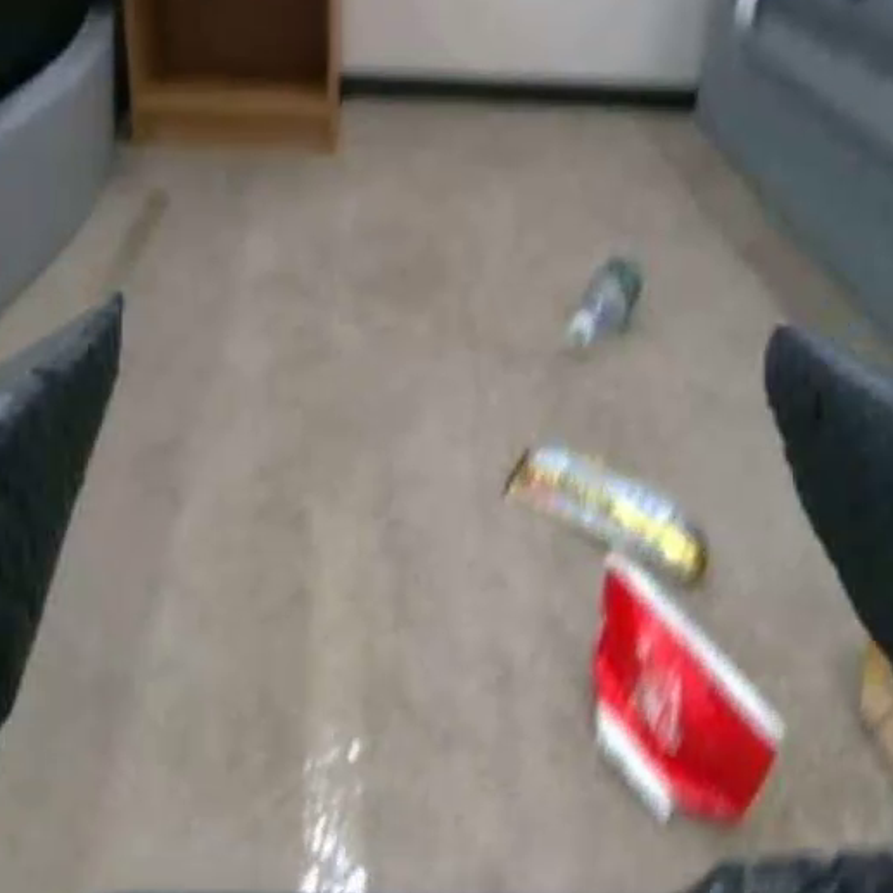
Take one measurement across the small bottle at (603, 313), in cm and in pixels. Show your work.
True size ≈ 11.8 cm
Endpoints: (587, 346), (629, 261)
Size in the image = √((629 − 587)² + (346 − 261)²) = 95 px
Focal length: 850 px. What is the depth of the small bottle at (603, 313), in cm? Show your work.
Distance from the camera = focal length × true size ÷ size in the image = 850 × 11.8 ÷ 95 = 105.6 cm
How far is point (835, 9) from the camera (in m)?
1.293
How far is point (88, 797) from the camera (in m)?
0.605
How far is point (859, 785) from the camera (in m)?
0.638
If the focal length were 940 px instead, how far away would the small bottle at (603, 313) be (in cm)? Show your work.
Distance from the camera = focal length × true size ÷ size in the image = 940 × 11.8 ÷ 95 = 116.8 cm
